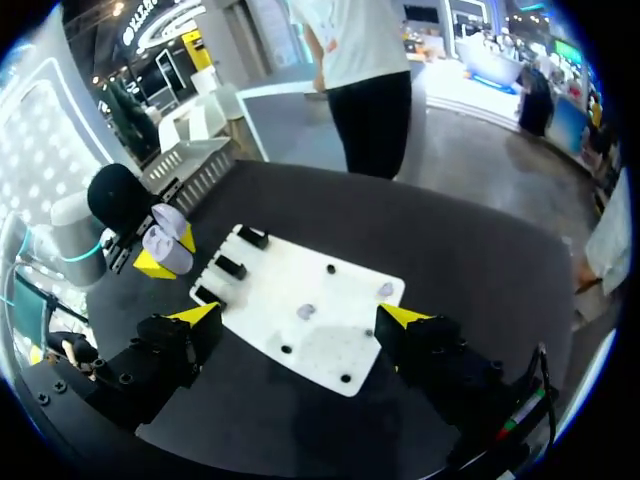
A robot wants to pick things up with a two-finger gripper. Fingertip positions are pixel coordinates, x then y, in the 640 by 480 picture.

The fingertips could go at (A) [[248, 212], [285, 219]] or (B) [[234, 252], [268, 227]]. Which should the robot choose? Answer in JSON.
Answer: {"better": "B", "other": "misses"}

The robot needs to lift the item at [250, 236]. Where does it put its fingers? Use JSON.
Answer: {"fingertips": [[249, 251], [262, 232]]}

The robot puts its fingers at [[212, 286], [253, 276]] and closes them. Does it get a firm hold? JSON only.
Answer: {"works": false, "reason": "slips"}

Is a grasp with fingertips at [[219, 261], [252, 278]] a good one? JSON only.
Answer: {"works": true}

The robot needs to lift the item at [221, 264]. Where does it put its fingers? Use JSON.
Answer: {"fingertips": [[227, 281], [240, 259]]}

